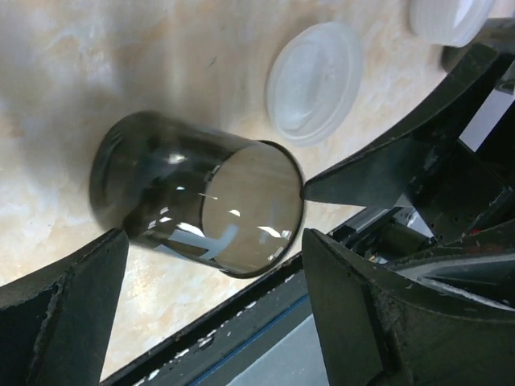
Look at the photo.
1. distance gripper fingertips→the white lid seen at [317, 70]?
19.5 centimetres.
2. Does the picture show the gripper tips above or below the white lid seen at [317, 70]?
Below.
